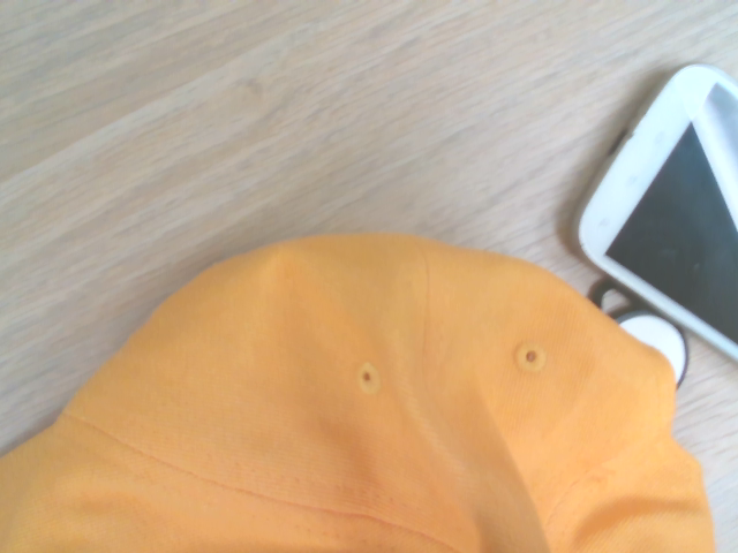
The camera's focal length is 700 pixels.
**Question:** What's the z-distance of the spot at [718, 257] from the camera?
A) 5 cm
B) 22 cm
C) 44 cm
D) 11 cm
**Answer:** B)

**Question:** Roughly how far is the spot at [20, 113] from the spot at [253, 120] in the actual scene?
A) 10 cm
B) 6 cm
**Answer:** B)

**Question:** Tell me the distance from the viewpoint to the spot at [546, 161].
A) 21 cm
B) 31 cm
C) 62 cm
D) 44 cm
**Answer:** A)

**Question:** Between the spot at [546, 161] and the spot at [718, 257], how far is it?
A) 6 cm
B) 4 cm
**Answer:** A)

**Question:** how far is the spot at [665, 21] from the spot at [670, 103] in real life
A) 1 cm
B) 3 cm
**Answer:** B)

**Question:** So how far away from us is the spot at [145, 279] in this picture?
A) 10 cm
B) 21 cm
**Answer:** B)

